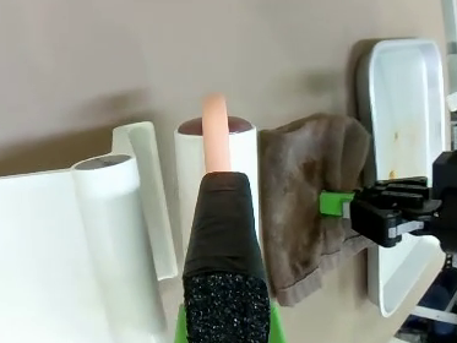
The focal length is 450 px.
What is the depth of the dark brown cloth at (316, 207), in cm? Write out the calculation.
Real size: about 16.8 cm
Opposite edges: (314, 115), (318, 287)
Size in pixels = sqrt((318 - 314)^2 + (287 - 115)^2) = 172 px
Distance = focal length * real size / size in pixels = 450 * 16.8 / 172 = 44.0 cm
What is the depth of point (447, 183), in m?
0.31
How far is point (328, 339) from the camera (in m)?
0.49
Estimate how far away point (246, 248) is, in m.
0.11
